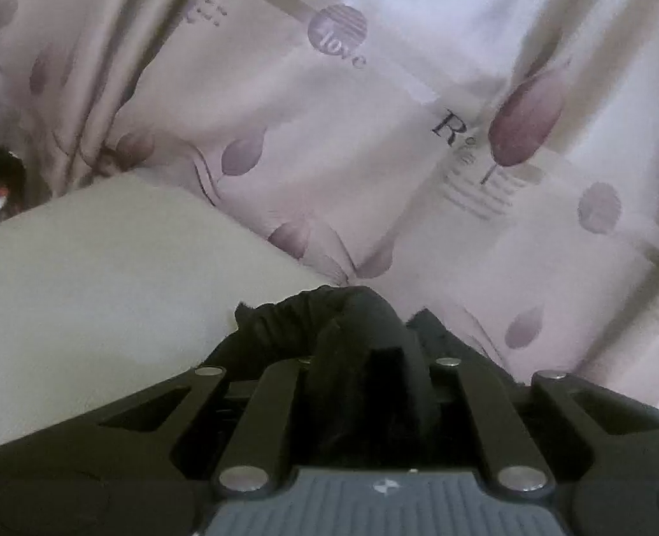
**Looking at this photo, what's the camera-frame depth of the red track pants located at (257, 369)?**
No red track pants visible

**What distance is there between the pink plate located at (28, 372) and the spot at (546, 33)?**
Not in the image

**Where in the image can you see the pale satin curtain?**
(390, 25)

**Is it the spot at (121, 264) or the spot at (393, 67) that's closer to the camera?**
The spot at (121, 264)

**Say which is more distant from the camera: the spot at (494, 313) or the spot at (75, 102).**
The spot at (494, 313)

